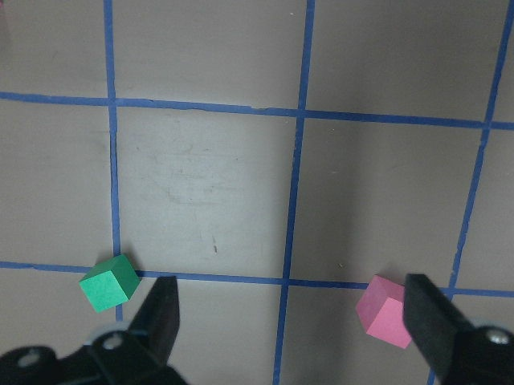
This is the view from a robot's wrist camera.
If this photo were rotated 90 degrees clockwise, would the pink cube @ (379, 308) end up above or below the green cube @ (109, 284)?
Below.
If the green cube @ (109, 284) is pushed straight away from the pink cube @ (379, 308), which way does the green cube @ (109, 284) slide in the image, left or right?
Left.
